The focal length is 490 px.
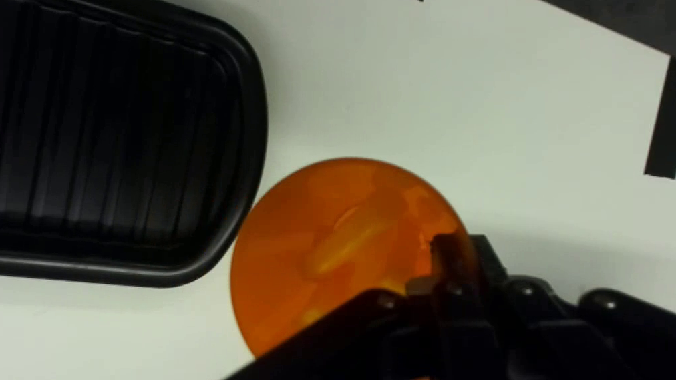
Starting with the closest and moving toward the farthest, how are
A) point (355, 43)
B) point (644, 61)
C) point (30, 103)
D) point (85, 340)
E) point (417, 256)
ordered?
point (417, 256), point (30, 103), point (85, 340), point (355, 43), point (644, 61)

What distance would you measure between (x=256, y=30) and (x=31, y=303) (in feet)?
0.681

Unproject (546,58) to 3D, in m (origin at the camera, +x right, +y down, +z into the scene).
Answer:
(0.171, -0.108, 0.396)

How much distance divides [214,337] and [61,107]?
0.551 feet

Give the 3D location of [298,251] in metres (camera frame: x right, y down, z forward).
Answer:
(-0.015, 0.023, 0.186)

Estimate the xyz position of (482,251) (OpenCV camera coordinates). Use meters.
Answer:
(0.045, 0.019, 0.151)

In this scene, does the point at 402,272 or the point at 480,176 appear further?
the point at 480,176

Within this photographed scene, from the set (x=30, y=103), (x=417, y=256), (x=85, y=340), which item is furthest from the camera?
(x=85, y=340)

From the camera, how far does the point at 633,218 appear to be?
1.541 ft

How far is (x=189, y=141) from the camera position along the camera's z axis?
308mm

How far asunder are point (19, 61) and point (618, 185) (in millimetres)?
476

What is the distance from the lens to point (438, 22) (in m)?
0.356

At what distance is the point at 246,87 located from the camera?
29.0cm

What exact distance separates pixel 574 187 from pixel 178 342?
0.352 metres

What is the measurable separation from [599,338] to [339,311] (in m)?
0.057

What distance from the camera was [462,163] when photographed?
1.263 ft

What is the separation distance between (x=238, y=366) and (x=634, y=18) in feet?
5.198

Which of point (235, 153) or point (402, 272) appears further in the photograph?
point (235, 153)

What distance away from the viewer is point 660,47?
1.496m

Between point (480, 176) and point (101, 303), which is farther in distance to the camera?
point (480, 176)

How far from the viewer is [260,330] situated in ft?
0.605

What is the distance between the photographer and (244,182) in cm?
30.0

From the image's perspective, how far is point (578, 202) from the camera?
43.8 centimetres
